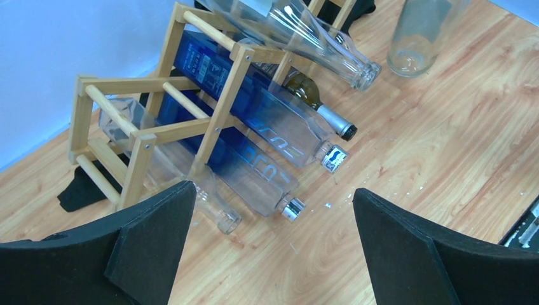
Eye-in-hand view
Ignoring sideways offset, the blue bottle at pixel (286, 123) is ahead of the fingertips along the gripper's axis by 18 cm.
Counting only the direction the gripper points, the wine rack at pixel (88, 149) is ahead of the jaw tips by 16 cm.
Measured from the fingertips, the silver cap at pixel (294, 206) is 25 cm away.
To grasp the blue bottle at pixel (286, 123), the jaws have to slide right.
